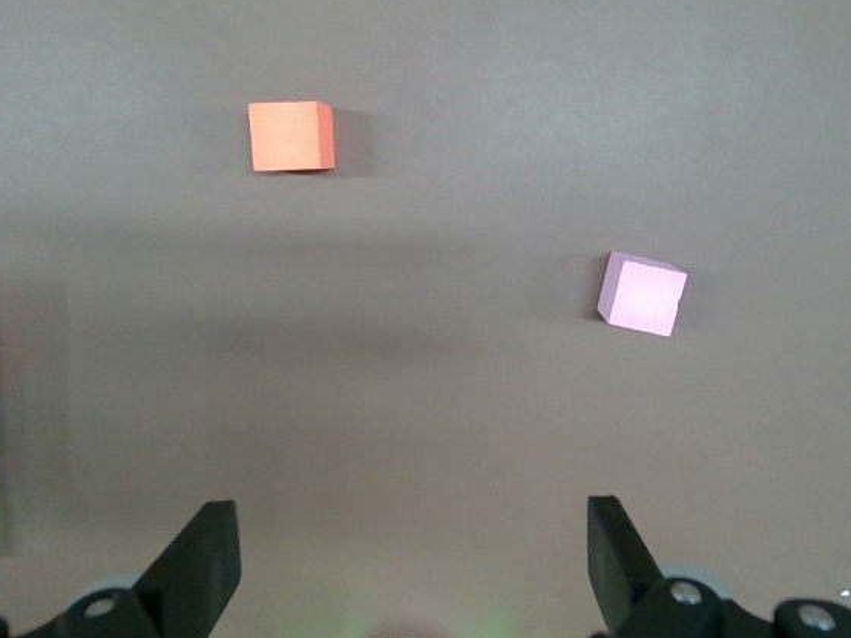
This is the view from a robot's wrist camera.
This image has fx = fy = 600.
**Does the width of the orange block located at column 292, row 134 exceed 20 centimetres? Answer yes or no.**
No.

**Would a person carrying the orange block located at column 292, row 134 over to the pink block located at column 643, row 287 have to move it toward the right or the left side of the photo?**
Right.

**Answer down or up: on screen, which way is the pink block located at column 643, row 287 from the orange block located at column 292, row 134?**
Down.

